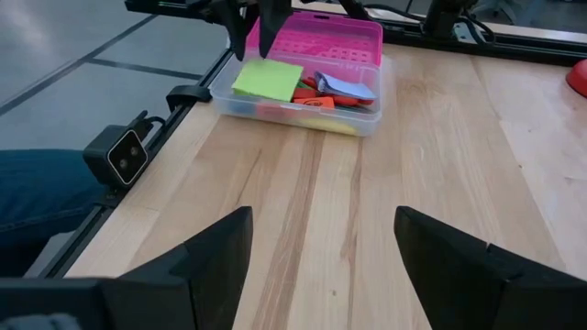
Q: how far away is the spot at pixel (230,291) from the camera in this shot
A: Approx. 8 centimetres
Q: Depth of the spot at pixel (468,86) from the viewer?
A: Approx. 47 centimetres
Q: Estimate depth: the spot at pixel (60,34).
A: Approx. 231 centimetres
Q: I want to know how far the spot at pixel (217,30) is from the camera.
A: Approx. 248 centimetres
